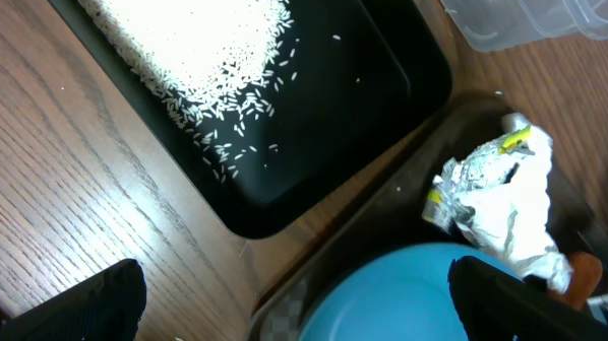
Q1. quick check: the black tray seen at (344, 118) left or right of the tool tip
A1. Right

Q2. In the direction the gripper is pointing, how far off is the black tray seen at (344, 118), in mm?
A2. ~173 mm

